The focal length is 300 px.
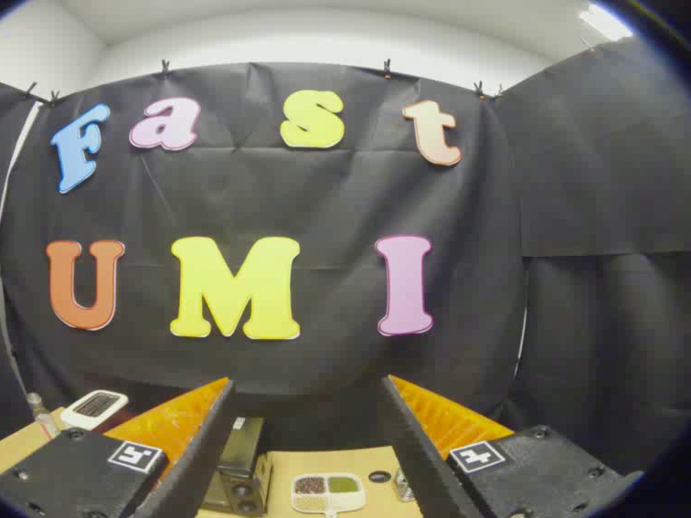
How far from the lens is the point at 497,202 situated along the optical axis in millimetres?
855

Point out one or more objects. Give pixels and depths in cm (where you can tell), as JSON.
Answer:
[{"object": "divided dish", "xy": [328, 492]}, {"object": "toaster oven", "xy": [241, 478], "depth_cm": 30.5}]

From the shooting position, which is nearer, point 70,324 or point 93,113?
point 70,324

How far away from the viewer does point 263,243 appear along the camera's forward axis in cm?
75.6

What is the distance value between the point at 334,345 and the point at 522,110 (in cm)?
110.3

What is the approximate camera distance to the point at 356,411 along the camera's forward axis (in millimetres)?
723

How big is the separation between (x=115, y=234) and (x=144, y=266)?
15.8 cm

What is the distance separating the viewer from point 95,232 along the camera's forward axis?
64.1 centimetres

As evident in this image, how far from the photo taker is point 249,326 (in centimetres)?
71.6

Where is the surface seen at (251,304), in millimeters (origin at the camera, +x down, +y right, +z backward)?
(136, -241, -728)

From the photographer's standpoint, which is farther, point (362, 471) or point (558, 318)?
point (558, 318)

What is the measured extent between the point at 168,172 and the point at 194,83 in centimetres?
41.6

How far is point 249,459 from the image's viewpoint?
36.5 cm

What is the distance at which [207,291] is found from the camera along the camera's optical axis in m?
0.709

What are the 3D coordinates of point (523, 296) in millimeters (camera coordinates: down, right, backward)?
(133, 587, -827)

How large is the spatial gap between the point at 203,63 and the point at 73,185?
688 millimetres

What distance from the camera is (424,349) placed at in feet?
2.530

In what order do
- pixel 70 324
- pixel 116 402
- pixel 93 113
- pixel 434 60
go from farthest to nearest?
pixel 434 60 → pixel 93 113 → pixel 70 324 → pixel 116 402
